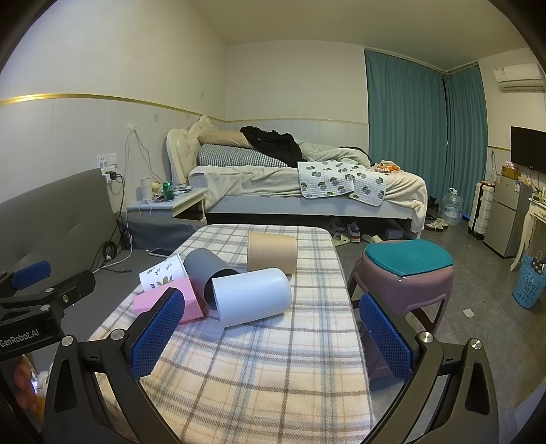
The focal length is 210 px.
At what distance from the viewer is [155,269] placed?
1.008 ft

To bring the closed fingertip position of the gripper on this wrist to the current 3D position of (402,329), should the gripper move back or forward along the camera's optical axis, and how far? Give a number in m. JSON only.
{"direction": "back", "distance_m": 0.061}

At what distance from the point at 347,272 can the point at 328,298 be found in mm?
1033

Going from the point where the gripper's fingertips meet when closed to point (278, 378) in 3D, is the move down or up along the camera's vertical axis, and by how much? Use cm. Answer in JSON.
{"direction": "down", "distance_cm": 13.3}

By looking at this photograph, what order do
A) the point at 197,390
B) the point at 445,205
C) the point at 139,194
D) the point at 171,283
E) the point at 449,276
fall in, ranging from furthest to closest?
the point at 445,205, the point at 139,194, the point at 449,276, the point at 171,283, the point at 197,390

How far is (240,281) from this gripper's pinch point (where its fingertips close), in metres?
0.153

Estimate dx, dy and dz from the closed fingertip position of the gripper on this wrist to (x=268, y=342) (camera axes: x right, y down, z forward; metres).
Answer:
(-0.008, 0.112, 0.122)

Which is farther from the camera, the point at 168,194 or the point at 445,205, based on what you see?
the point at 445,205

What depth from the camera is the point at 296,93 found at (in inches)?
99.06

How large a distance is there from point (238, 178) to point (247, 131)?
597mm

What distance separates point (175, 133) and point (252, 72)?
185.7 cm

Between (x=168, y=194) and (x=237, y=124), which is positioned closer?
(x=168, y=194)

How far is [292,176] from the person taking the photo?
152.0 centimetres

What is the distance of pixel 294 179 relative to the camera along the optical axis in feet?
4.990

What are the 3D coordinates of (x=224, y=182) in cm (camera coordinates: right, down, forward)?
(-37.1, -36.1, 156.7)

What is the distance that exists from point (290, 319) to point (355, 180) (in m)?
1.370

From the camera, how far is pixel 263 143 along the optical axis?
1.720 m

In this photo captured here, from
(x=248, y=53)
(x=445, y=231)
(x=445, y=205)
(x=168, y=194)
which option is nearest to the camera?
(x=168, y=194)

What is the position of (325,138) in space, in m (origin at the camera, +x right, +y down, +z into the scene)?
(0.734, -1.282, 2.715)

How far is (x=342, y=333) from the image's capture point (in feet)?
0.843

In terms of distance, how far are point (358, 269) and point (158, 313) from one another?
60.4cm

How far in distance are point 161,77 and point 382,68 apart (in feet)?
9.929

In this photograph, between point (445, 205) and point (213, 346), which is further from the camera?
point (445, 205)

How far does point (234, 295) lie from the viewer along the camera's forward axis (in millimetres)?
255

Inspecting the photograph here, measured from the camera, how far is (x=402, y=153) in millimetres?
2634

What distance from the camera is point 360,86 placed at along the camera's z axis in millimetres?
2357

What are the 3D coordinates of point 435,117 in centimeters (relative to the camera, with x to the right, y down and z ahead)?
(264.5, -182.0, 227.3)
